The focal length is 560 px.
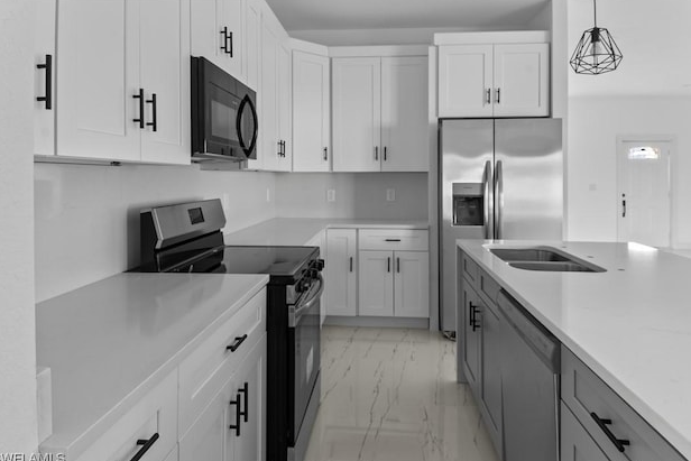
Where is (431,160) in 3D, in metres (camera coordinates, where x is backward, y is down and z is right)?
(-4.45, -0.55, 0.68)

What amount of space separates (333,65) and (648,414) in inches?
164

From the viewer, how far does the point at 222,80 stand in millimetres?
2345

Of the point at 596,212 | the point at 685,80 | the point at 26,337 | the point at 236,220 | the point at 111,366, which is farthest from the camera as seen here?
the point at 596,212

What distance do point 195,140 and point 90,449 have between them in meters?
1.46

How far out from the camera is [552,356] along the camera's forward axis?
1.43m

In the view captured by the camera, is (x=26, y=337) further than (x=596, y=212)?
No

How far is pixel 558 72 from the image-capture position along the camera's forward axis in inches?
166

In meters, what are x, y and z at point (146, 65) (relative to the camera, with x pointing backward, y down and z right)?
(-1.69, -0.49, -0.60)

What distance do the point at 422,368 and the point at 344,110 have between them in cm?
224

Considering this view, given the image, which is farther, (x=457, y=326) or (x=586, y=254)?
(x=457, y=326)

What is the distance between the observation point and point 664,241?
879 centimetres

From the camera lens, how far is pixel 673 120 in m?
8.57

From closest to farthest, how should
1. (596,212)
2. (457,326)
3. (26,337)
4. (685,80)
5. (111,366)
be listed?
(26,337) < (111,366) < (457,326) < (685,80) < (596,212)

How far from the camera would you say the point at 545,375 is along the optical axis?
1512 mm

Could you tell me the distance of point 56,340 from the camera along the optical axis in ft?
3.96

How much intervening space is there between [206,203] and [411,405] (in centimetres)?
149

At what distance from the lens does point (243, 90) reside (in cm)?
271

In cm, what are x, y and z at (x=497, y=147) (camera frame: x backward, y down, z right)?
(-412, -61, 111)

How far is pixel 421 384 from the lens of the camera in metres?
3.24

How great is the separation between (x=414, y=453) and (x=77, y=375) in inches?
69.8

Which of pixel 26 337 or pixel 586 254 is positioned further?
pixel 586 254

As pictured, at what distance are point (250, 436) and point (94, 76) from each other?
1176mm
